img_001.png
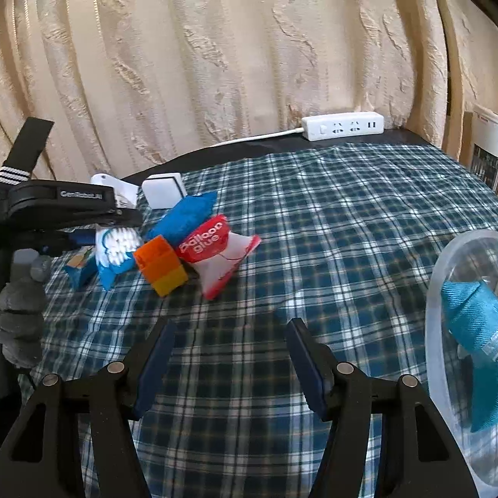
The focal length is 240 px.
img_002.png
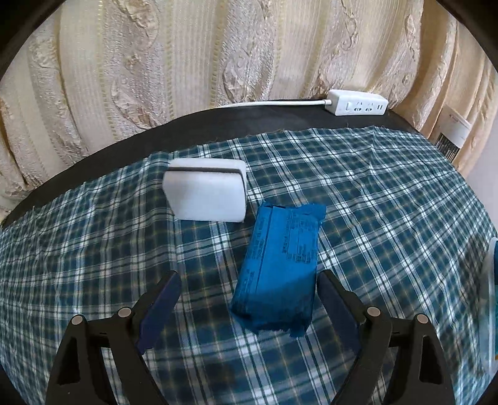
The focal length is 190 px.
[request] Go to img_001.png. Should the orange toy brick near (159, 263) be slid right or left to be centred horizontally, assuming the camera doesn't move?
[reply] right
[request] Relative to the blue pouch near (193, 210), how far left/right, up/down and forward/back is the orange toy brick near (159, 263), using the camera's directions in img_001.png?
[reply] left by 1.7 centimetres, down by 6.0 centimetres and back by 7.5 centimetres
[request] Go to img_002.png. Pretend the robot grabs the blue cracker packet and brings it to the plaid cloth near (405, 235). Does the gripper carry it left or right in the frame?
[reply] right
